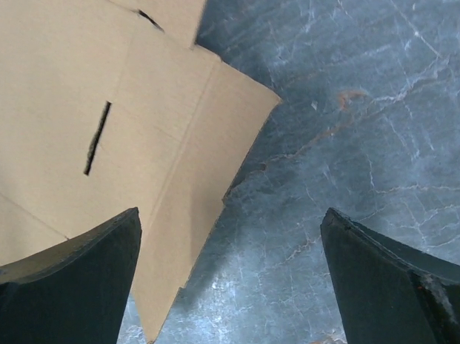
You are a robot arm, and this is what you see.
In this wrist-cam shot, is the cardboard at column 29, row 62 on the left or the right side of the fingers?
left
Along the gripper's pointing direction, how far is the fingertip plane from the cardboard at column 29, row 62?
15.4 centimetres
